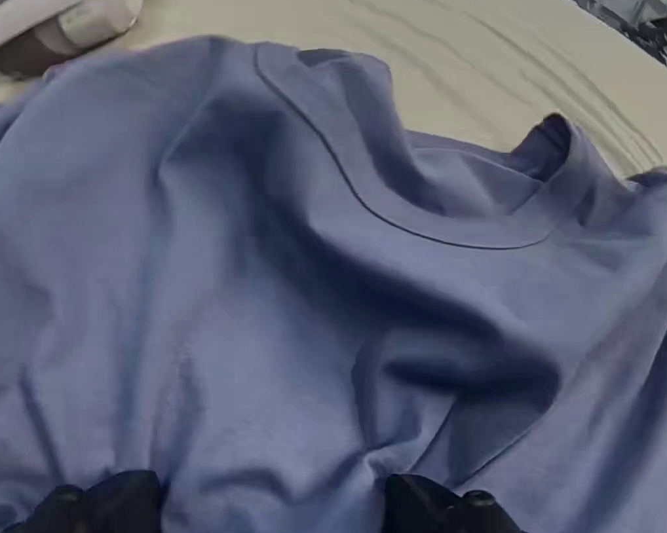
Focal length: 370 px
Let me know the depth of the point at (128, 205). It's roughly 144 millimeters from the lens.
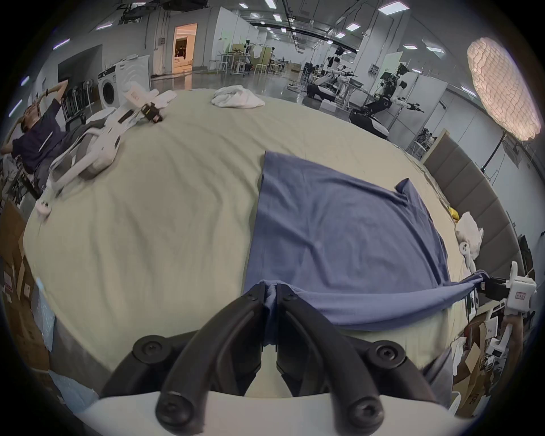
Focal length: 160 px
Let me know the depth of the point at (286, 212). It's roughly 277 millimeters from the lens.
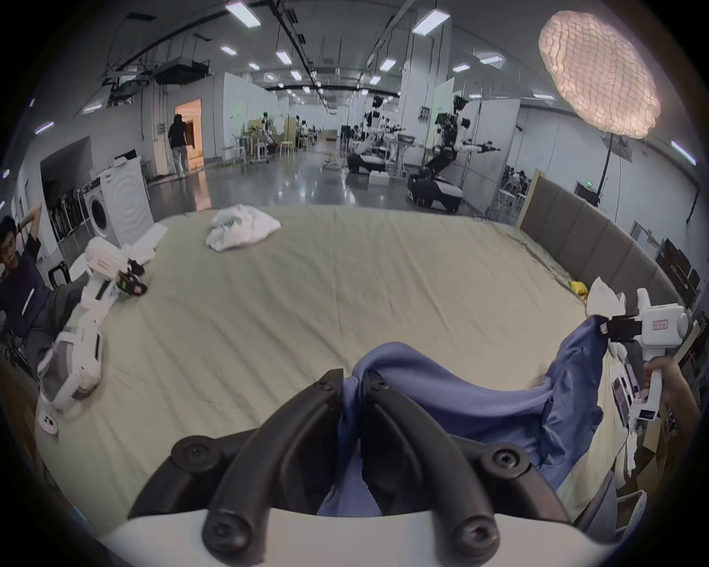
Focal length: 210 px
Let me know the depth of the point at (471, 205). It's roughly 2779 millimeters from the lens.
